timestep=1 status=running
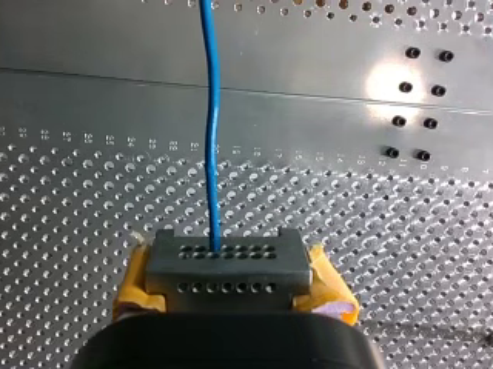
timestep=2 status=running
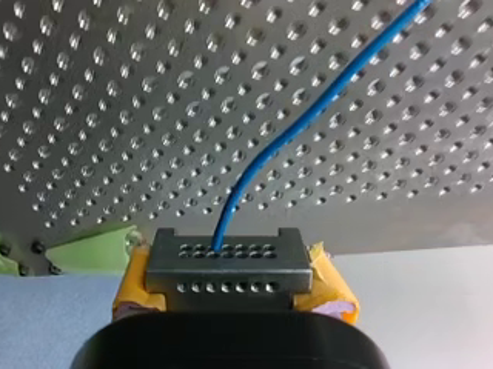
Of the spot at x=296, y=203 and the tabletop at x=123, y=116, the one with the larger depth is the spot at x=296, y=203.
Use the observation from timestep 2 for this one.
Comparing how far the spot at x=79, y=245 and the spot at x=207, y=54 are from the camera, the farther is the spot at x=79, y=245.
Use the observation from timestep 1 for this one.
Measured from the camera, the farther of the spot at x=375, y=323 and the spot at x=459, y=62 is the spot at x=375, y=323.
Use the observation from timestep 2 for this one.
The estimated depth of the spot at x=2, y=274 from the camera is 40 centimeters.
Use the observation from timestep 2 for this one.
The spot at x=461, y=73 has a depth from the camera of 26 centimeters.
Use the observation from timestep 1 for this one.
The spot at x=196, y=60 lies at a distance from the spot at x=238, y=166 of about 11 centimeters.
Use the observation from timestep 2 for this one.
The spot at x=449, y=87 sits 26 centimeters from the camera.
